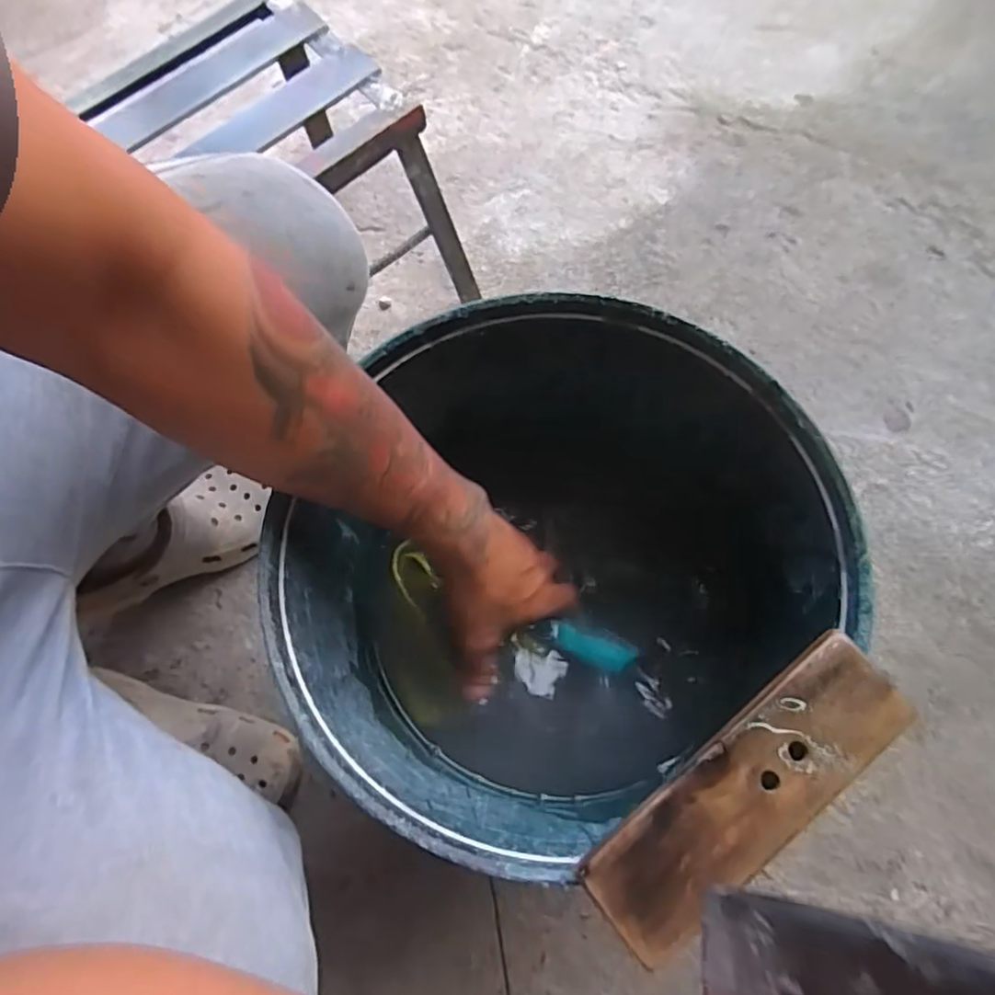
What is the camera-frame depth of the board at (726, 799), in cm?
25.5
